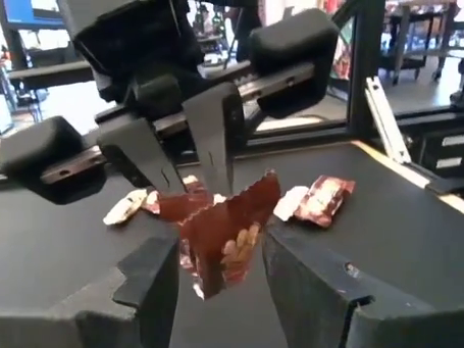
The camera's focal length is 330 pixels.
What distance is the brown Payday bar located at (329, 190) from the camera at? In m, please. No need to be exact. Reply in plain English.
The brown Payday bar located at (329, 190) has a depth from the camera of 0.39 metres.

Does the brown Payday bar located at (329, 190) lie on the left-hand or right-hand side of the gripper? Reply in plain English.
Measured against the claw, the brown Payday bar located at (329, 190) lies right.

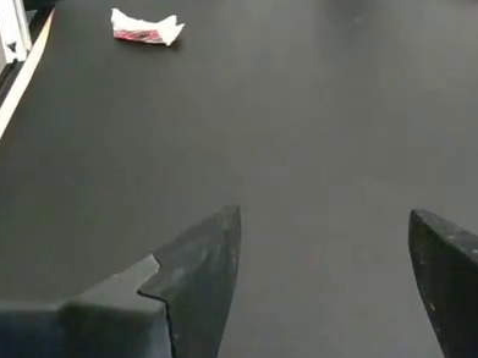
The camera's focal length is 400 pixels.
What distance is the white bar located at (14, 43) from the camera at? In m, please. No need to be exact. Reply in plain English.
The white bar located at (14, 43) has a depth from the camera of 0.40 metres.

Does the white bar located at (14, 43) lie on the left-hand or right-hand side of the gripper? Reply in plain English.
Measured against the claw, the white bar located at (14, 43) lies left.

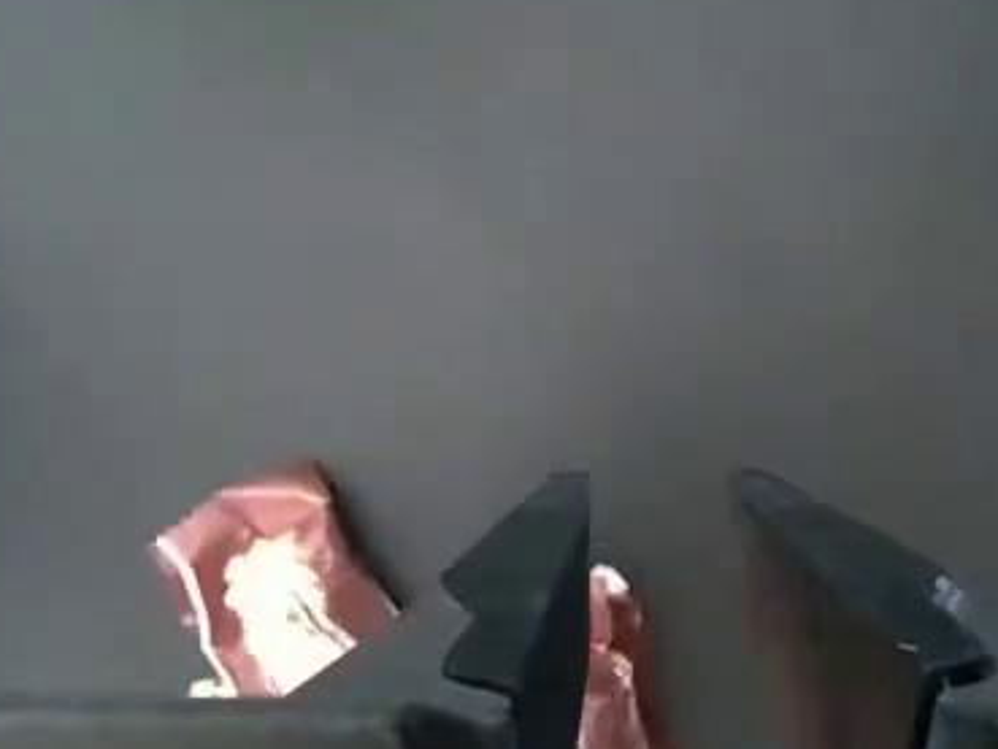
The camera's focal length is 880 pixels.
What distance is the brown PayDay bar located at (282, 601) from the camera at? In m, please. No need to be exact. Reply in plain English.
The brown PayDay bar located at (282, 601) has a depth from the camera of 0.17 metres.

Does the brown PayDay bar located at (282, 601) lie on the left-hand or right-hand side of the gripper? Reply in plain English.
Measured against the claw, the brown PayDay bar located at (282, 601) lies left.

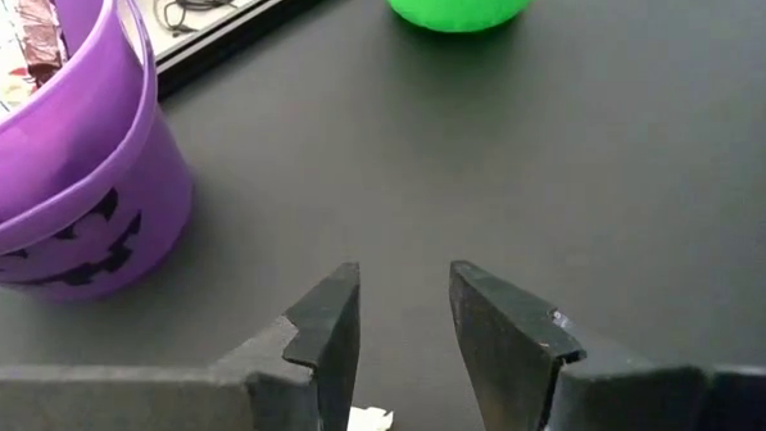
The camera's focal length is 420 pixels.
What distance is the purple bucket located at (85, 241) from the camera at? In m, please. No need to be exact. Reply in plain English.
The purple bucket located at (85, 241) has a depth from the camera of 0.18 metres.

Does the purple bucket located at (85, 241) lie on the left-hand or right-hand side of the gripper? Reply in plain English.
Measured against the claw, the purple bucket located at (85, 241) lies left.

